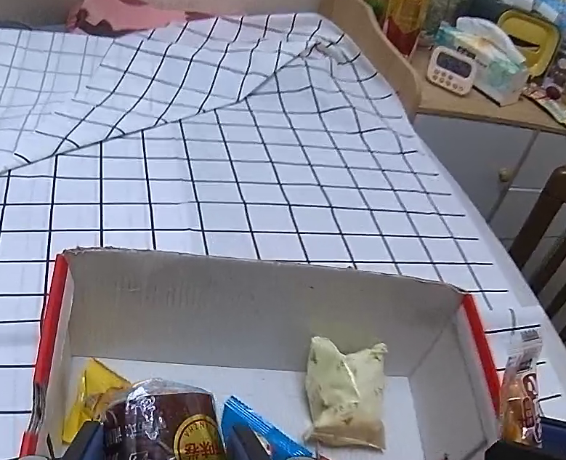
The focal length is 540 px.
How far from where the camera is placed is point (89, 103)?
2.050 ft

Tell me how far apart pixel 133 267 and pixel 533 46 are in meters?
0.996

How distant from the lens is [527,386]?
19.8cm

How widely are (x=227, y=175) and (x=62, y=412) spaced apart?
1.109ft

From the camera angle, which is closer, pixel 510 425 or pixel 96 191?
pixel 510 425

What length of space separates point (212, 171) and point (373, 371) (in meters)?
0.302

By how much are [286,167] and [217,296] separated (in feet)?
0.977

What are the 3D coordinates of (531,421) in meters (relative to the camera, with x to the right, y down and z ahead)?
(0.103, 0.071, 0.192)

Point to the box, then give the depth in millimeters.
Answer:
(265,286), 353 millimeters

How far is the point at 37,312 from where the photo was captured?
39.5 cm

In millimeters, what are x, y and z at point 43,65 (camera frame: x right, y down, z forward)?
(-307, -229, 655)

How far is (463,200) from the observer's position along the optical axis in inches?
26.42

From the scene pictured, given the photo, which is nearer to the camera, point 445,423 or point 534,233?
point 445,423

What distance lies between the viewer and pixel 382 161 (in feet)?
2.246

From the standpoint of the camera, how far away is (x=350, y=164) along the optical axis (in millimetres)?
660

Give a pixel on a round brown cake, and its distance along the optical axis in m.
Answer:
(163,450), 0.129 m

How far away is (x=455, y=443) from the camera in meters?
0.351

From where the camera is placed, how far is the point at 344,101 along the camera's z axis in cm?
74.7

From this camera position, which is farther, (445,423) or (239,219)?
(239,219)
